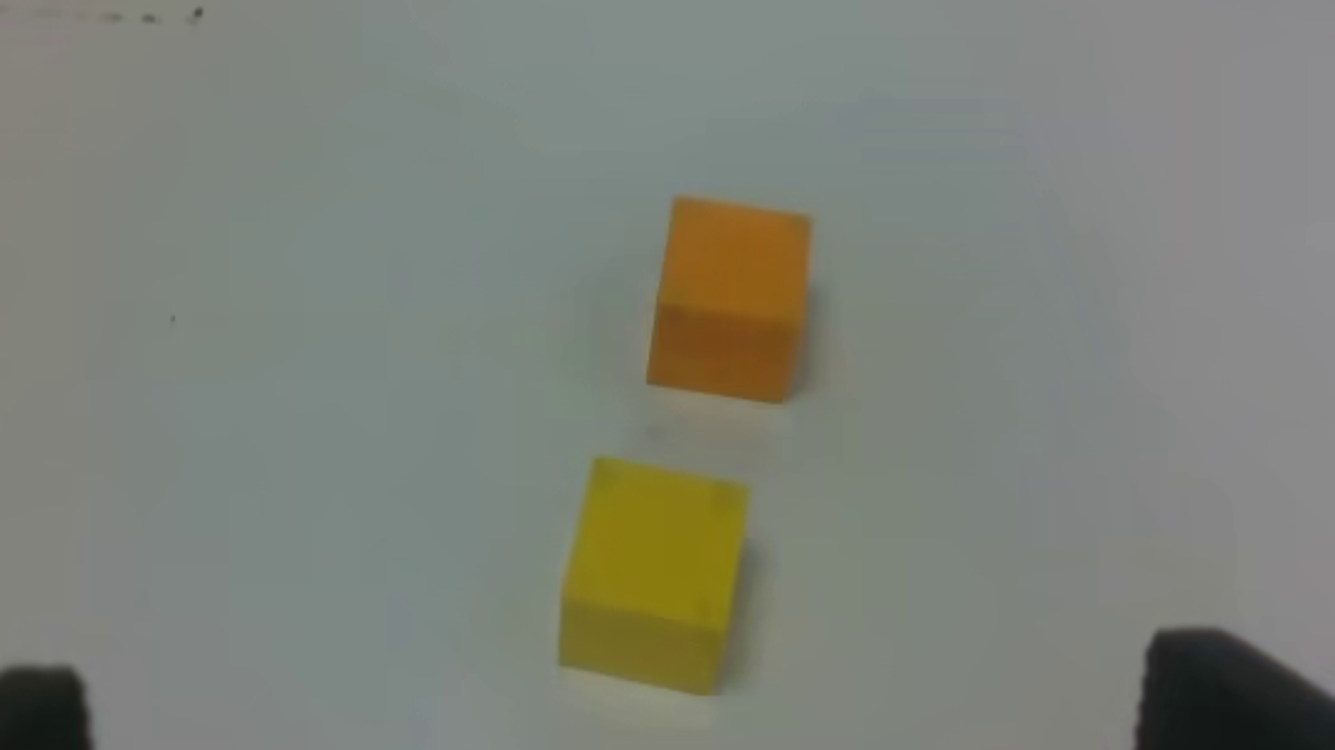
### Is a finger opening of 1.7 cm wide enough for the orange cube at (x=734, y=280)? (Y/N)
N

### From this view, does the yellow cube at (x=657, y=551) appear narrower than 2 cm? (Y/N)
N

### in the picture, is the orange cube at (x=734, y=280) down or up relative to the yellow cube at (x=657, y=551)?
up

